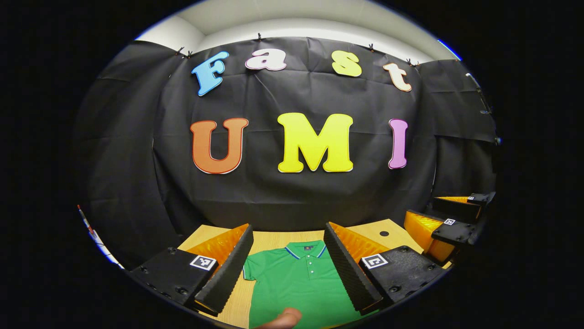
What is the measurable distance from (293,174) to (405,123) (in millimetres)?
699

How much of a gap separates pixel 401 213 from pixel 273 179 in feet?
2.439

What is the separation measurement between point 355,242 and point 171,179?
0.806m

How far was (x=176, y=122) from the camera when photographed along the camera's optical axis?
21.17 inches

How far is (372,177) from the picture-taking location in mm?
633

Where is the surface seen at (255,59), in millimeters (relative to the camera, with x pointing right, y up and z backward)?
(-189, 660, -559)

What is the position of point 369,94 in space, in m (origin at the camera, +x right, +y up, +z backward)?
(0.424, 0.449, -0.612)

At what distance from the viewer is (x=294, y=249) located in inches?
19.91

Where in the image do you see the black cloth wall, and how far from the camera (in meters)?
(292, 192), 0.618 meters

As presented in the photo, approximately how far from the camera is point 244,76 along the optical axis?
58.0cm

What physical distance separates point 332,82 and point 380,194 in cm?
68.8

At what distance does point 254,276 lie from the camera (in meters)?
0.343

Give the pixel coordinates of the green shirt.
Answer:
(299, 285)

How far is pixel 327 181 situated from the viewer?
62.0 cm

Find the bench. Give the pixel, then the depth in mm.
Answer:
[273, 237], 599 mm

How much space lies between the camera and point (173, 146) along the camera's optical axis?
539mm

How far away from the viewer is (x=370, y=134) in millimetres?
627
